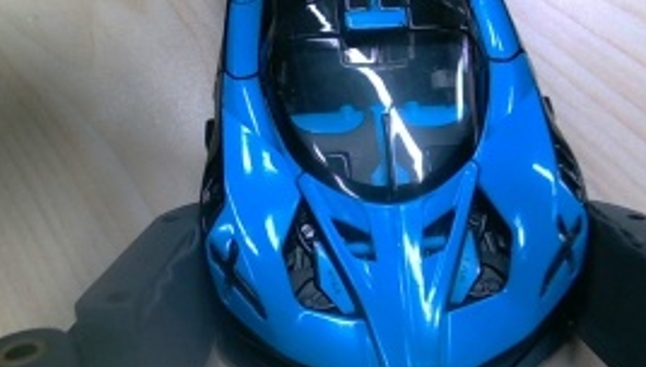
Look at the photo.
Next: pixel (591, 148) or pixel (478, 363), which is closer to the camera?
pixel (478, 363)

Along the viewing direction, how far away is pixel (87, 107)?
13.6 centimetres

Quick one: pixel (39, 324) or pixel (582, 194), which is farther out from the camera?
pixel (39, 324)

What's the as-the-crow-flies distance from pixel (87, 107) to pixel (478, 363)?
11.2 centimetres

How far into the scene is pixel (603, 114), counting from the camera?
12.7 centimetres

